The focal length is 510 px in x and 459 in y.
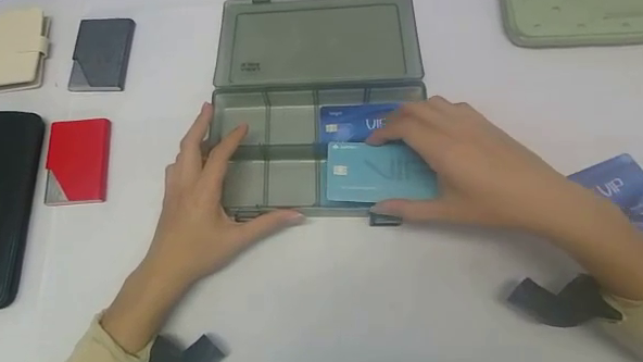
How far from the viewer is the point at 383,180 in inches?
16.53

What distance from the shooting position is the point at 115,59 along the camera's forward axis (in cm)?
53.0

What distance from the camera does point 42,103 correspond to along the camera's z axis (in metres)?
0.53

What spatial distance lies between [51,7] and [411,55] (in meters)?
0.41

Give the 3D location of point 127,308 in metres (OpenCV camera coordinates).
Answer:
(-0.155, 0.114, 0.404)

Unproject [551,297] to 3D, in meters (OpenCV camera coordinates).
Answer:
(0.165, 0.093, 0.411)

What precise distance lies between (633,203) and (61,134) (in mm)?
530

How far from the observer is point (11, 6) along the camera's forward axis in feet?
1.82

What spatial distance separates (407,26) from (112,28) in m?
0.32

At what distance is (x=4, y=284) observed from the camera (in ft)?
1.46

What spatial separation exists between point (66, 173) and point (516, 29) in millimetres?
467

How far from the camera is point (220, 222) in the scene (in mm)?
422

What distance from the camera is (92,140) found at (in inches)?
19.73

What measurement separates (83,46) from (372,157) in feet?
1.18

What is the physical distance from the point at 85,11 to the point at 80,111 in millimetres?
138

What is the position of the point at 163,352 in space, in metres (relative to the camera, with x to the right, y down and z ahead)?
(-0.127, 0.153, 0.412)

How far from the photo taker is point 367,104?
19.78 inches

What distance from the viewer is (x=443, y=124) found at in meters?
0.37
